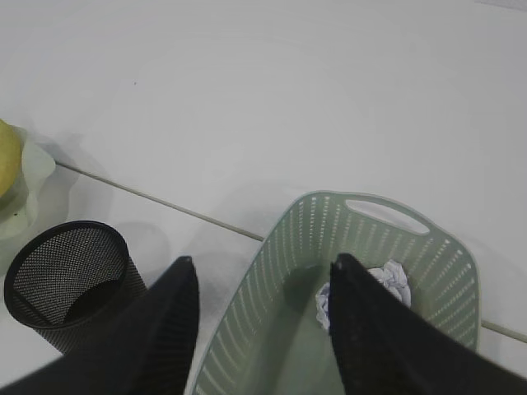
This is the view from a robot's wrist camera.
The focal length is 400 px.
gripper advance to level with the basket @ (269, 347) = 15 cm
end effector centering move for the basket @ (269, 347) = 1 cm to the right; 20 cm down
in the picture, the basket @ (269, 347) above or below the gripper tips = below
